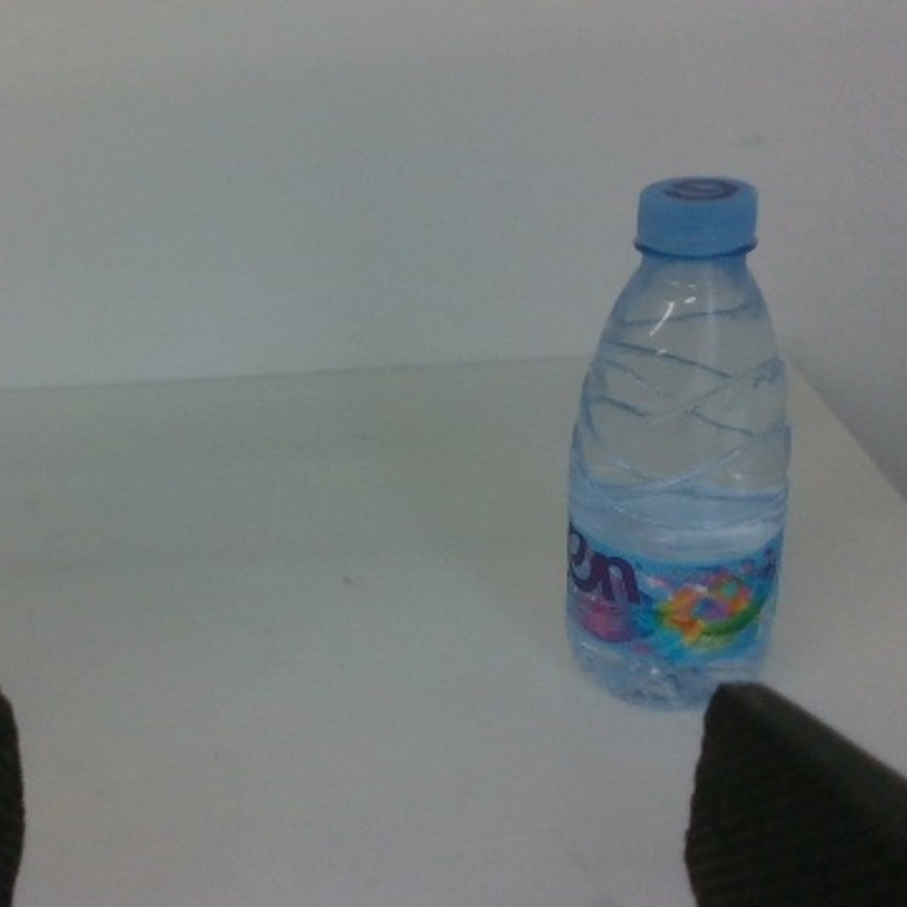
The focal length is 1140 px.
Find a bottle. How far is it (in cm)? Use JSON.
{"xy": [684, 437], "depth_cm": 33.6}
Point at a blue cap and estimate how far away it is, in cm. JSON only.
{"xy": [699, 210], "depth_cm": 31.3}
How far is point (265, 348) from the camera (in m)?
0.653
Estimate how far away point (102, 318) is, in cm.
64.7
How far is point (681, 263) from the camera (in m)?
0.323
